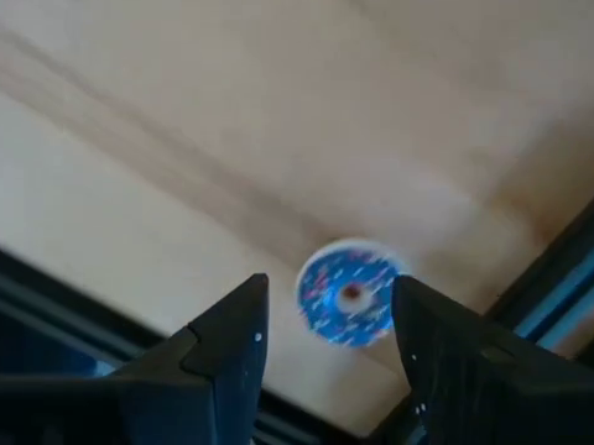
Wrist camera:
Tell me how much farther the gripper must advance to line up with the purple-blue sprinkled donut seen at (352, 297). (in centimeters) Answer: 7.6cm.
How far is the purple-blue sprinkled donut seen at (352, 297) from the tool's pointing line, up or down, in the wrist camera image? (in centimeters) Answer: 4.9cm down.
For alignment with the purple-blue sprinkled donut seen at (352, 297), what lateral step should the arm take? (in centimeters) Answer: 1.5cm right.
